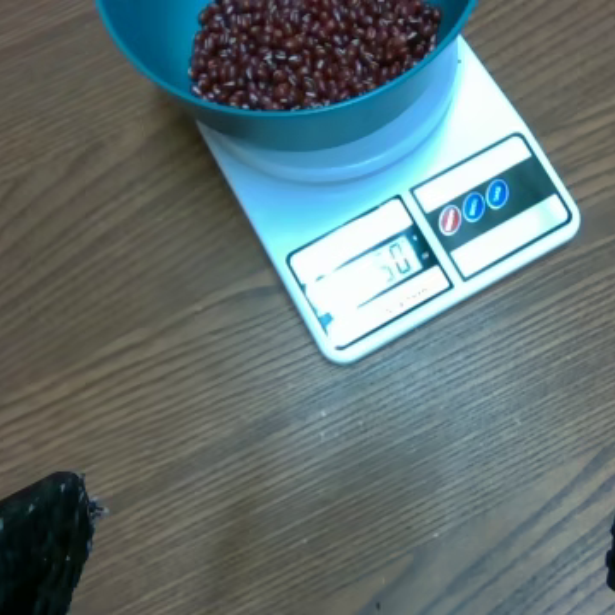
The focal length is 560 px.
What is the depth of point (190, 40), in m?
0.29
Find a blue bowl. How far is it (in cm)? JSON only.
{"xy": [151, 24], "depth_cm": 25.7}
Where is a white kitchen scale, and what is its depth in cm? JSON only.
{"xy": [402, 216], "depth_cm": 28.4}
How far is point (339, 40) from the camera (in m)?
0.27
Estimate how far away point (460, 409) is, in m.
0.28
